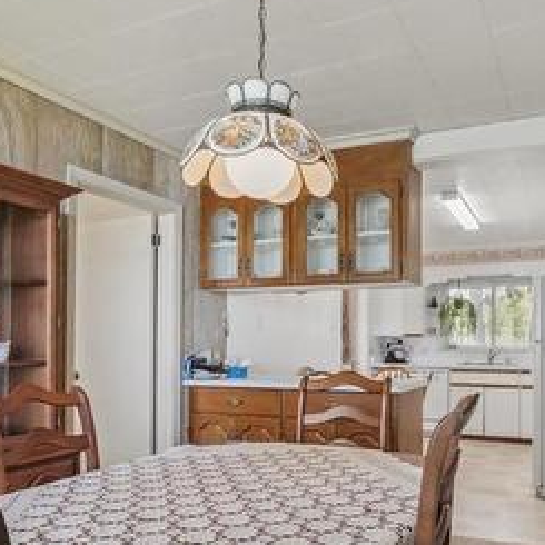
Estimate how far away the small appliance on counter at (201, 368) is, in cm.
370.1
